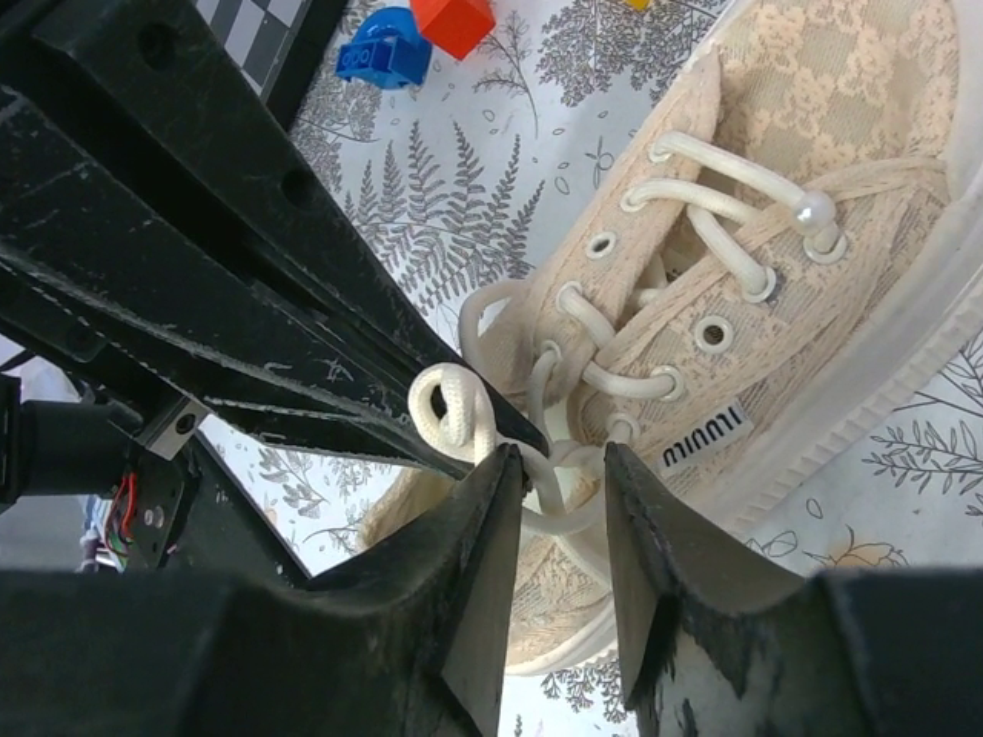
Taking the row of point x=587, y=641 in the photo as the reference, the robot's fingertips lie above it.
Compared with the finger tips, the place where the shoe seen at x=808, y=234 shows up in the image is higher.
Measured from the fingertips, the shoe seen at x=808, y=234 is 7.3 cm away.
